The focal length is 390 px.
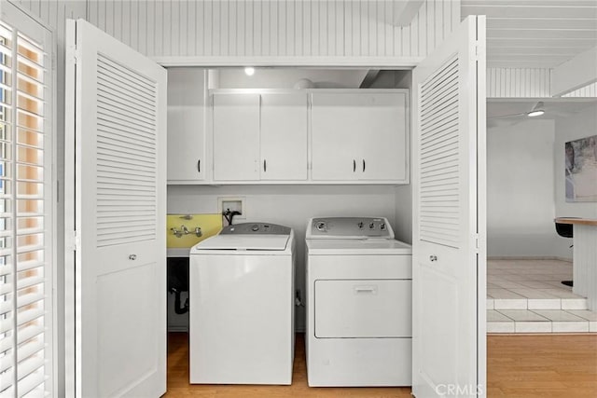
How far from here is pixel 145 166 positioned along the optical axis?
2.12 m

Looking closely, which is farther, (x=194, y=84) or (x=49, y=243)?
(x=194, y=84)

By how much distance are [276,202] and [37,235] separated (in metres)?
1.85

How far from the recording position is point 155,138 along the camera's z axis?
2201 millimetres

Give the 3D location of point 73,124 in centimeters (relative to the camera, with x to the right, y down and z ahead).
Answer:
(-97, -32, 167)

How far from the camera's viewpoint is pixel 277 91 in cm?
297

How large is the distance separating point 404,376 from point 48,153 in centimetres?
232

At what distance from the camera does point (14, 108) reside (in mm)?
1521

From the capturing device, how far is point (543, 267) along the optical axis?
5477mm

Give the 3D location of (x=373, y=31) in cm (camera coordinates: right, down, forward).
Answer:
(44, -99, 230)

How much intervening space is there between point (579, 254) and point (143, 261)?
4.01m

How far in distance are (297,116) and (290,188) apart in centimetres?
65

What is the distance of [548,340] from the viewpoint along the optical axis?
10.3 ft

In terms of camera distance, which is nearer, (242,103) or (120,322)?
(120,322)

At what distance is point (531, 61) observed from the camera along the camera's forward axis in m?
3.68

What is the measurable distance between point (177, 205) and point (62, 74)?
1.50 m

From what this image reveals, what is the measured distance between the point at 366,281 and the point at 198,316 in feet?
3.44

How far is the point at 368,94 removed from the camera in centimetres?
298

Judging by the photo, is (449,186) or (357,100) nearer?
(449,186)

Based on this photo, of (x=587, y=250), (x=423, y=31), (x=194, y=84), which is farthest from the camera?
(x=587, y=250)

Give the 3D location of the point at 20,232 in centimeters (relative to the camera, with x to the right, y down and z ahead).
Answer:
(-113, 14, 158)

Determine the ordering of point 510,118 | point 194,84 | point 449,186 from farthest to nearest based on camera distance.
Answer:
point 510,118
point 194,84
point 449,186

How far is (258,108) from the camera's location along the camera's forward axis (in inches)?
117
